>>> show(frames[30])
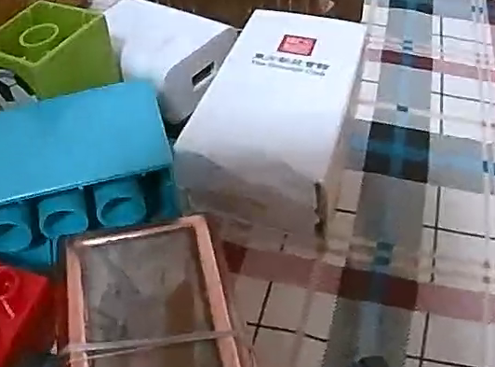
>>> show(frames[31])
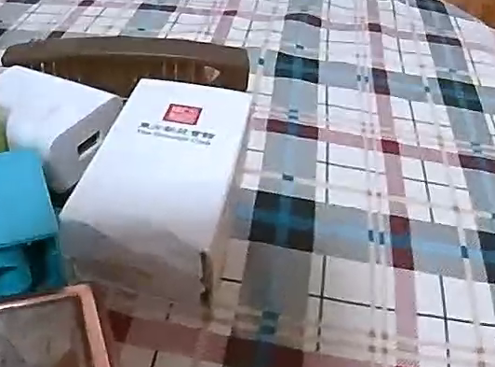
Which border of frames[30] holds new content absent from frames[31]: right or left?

left

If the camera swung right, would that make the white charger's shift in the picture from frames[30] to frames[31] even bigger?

yes

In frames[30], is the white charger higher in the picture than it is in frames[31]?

yes

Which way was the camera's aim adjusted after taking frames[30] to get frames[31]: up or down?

up

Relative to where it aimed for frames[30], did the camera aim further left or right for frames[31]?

right

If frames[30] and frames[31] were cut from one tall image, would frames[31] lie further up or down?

up

